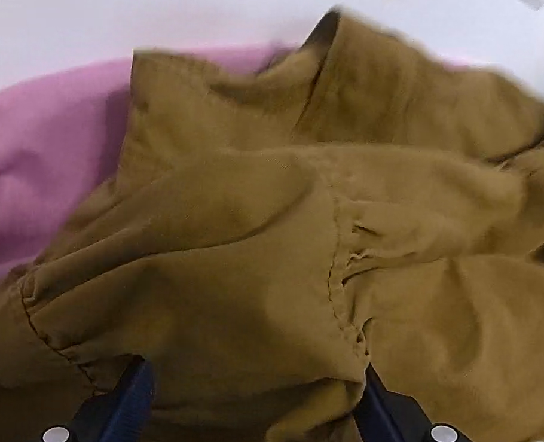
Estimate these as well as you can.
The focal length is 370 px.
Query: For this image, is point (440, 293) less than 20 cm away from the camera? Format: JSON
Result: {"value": true}
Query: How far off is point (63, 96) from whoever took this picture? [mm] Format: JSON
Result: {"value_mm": 203}
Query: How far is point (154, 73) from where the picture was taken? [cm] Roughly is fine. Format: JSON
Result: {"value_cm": 17}
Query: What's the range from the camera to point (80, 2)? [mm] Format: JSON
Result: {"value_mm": 178}
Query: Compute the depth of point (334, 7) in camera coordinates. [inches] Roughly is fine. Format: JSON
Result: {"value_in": 10}
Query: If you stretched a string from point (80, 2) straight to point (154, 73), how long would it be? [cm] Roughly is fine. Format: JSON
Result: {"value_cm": 9}
